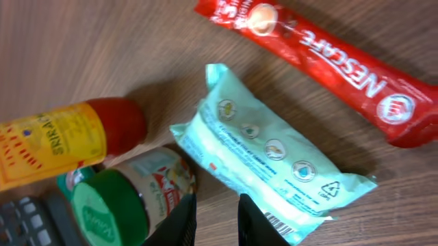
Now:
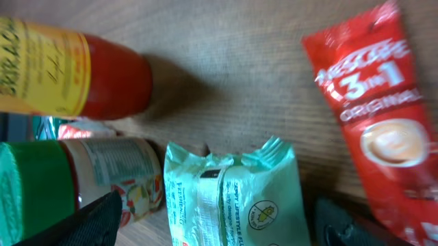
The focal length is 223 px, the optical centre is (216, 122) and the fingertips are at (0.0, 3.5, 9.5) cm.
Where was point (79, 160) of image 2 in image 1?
[124, 170]
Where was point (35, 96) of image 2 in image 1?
[74, 147]
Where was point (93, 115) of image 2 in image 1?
[115, 149]
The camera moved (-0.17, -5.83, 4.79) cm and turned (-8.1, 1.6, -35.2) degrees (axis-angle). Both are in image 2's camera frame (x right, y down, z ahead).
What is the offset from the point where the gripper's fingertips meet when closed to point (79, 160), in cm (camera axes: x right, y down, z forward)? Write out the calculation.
Same point in image 1: (124, 170)
Lens distortion: small
Corrected for the turn = (124, 170) rotated by (8.1, -1.6, 35.2) degrees = (116, 76)
Shift in y = 76 - 160 = -84 px
Pixels from centre = 76 - 122 = -46 px
Depth = (focal length × move down - pixels from centre × move ahead) / shift = (223 × (-5.83) - (-46) × 4.79) / (-84) = (-1300.09 - (-220.34)) / (-84) = -1079.75 / (-84) = 12.9 cm
Right of the camera = (x - centre x) × depth / focal length = (79 - 216) × 12.9 / 223 = -7.9 cm
Down from the camera = (y - centre y) × depth / focal length = (160 - 122) × 12.9 / 223 = 2.2 cm
Offset = (right, down, depth) - fingertips = (-7.9, 2.2, 12.9) - (0.0, 3.5, 9.5) = (-7.9, -1.3, 3.4) cm
Would closing now pinch that exact spot? no
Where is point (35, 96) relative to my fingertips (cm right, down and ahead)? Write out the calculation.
Same point in image 1: (74, 147)
Lens distortion: small
Corrected for the turn = (74, 147) rotated by (8.1, -1.6, 35.2) degrees = (84, 26)
Shift in y = 26 - 96 = -70 px
Pixels from centre = 26 - 122 = -96 px
Depth = (focal length × move down - pixels from centre × move ahead) / shift = (223 × (-5.83) - (-96) × 4.79) / (-70) = (-1300.09 - (-459.84)) / (-70) = -840.25 / (-70) = 12.0 cm
Right of the camera ≈ -9.9 cm
Down from the camera ≈ -1.5 cm
Offset = (right, down, depth) - fingertips = (-9.9, -1.5, 12.0) - (0.0, 3.5, 9.5) = (-9.9, -5.0, 2.5) cm
Would closing now pinch that exact spot? no
